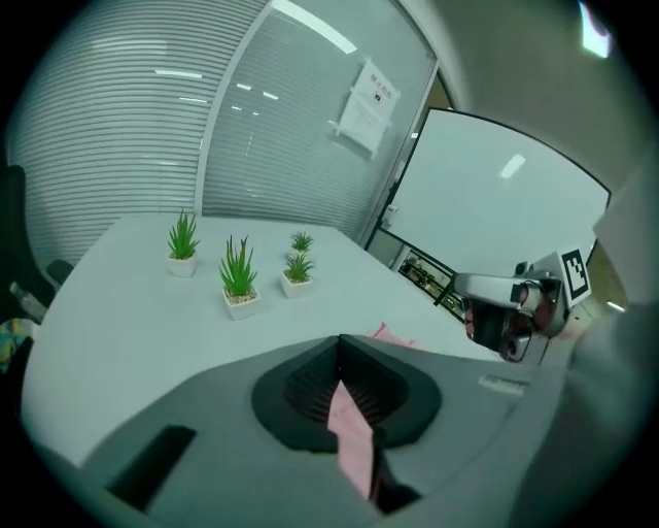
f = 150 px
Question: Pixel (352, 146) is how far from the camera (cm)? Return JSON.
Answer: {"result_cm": 75.7}

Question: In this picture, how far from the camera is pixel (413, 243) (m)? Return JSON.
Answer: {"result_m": 0.888}

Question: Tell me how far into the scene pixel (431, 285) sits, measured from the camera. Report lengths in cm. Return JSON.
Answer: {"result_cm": 209.3}

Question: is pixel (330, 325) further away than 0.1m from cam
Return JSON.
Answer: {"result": true}

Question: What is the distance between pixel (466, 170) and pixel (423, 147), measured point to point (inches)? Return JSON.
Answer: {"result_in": 11.6}

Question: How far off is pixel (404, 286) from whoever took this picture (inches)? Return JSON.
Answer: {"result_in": 22.2}

